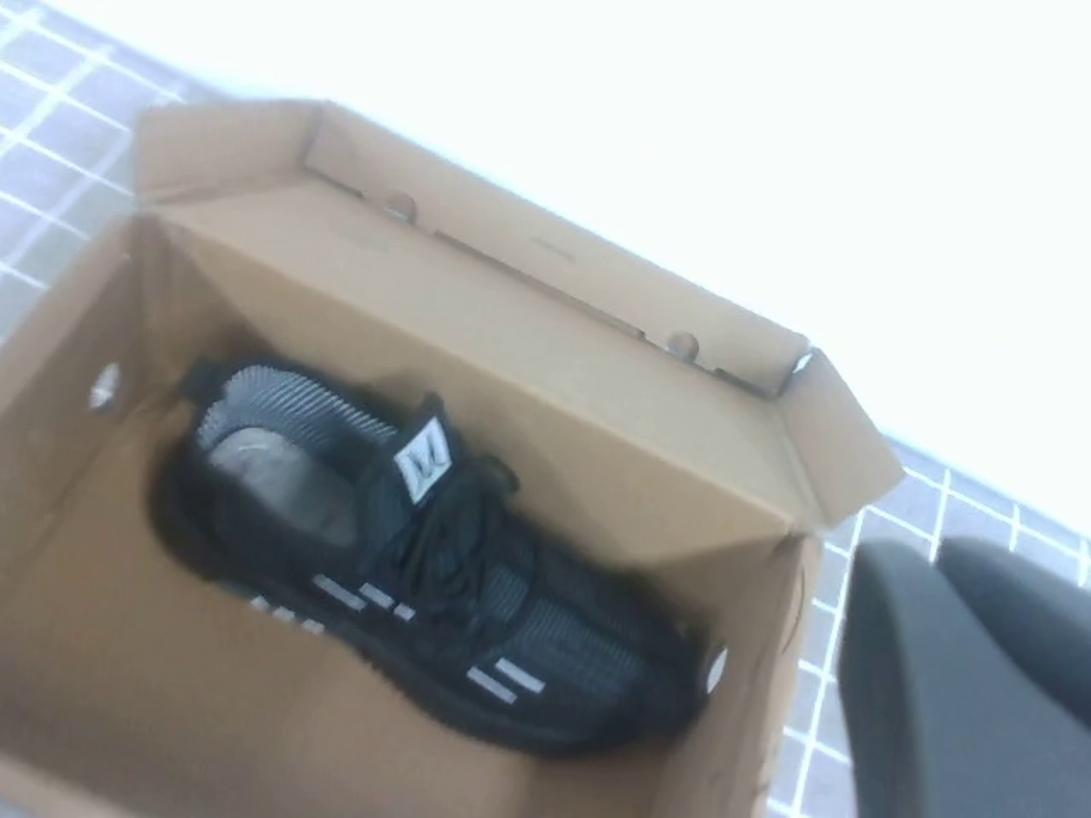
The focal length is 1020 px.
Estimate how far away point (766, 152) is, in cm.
55.2
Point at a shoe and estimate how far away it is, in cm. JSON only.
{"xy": [353, 518], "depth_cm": 41.7}
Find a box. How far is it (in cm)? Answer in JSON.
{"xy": [675, 433], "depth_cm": 46.8}
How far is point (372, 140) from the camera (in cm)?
59.4
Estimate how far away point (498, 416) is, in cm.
45.2
